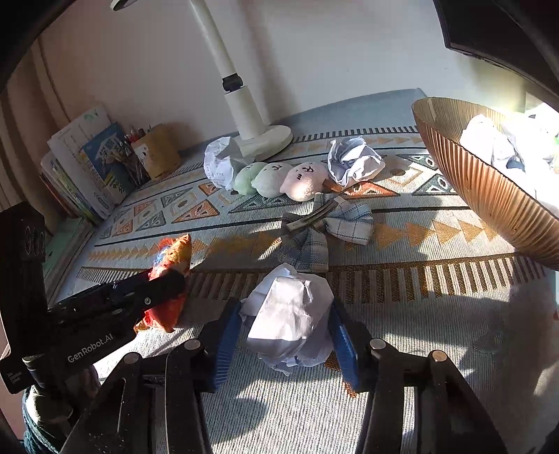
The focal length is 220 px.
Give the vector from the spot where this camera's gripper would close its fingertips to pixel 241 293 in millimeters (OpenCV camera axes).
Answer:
(-32, 0, 36)

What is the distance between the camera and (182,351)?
7.0 cm

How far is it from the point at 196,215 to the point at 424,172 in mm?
288

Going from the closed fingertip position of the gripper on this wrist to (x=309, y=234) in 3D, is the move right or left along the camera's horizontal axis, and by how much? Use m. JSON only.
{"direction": "right", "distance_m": 0.020}

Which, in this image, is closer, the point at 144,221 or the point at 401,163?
the point at 401,163

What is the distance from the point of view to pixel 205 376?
0.065 m

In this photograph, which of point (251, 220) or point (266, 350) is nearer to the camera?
point (266, 350)

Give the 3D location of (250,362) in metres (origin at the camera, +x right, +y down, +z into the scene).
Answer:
(-0.021, 0.075, 0.126)

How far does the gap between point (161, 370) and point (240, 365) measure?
72 millimetres

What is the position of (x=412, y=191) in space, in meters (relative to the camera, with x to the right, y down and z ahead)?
(0.131, -0.056, 0.183)

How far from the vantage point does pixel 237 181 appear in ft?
0.797

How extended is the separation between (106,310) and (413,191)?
10.63 inches

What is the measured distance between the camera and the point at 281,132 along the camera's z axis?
0.341 meters

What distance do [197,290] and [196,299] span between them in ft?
0.034

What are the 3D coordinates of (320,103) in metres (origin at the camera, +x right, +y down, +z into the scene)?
(0.076, -0.287, 0.353)

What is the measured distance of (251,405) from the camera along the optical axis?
0.347 feet

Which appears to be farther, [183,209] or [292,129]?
[292,129]

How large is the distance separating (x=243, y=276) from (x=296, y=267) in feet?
0.162

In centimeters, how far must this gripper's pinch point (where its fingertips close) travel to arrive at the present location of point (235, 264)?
7.5

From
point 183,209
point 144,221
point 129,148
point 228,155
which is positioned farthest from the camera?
point 129,148

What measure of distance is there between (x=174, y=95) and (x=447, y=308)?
23.53 inches

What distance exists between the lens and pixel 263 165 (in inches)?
9.56

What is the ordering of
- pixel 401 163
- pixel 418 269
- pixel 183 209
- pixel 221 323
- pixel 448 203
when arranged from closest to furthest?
pixel 221 323, pixel 418 269, pixel 448 203, pixel 401 163, pixel 183 209

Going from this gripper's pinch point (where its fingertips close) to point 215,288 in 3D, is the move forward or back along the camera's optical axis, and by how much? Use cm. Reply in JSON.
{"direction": "forward", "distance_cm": 4.7}

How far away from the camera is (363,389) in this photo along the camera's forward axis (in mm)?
61

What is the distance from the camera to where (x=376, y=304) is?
0.417ft

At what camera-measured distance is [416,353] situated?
0.320 ft
